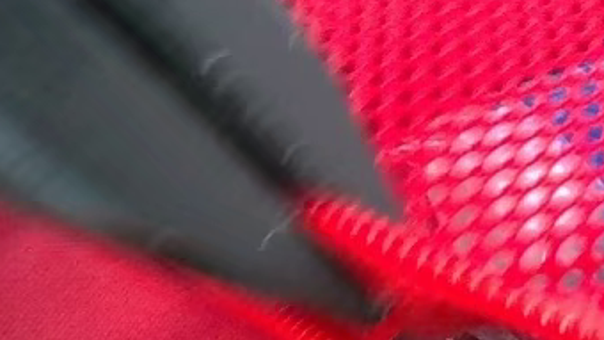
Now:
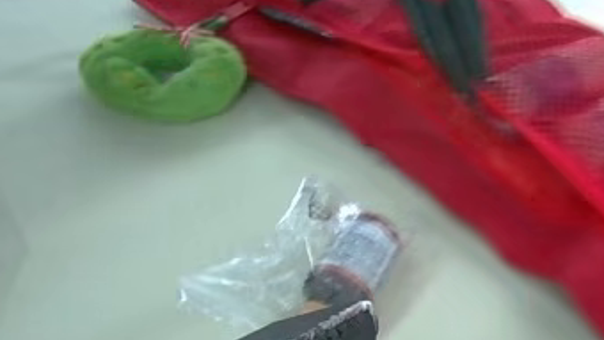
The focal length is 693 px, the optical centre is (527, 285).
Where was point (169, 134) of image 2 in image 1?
out of view
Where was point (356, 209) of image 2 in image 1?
out of view
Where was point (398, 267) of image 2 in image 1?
out of view
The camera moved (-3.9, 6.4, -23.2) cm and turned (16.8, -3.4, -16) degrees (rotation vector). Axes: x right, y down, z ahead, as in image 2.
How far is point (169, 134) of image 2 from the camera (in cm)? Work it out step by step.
Same point in image 1: out of view, so can't triangulate
Depth ≈ 34.8 cm
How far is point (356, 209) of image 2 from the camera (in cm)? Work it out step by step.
Same point in image 1: out of view, so can't triangulate
Depth ≈ 33.2 cm
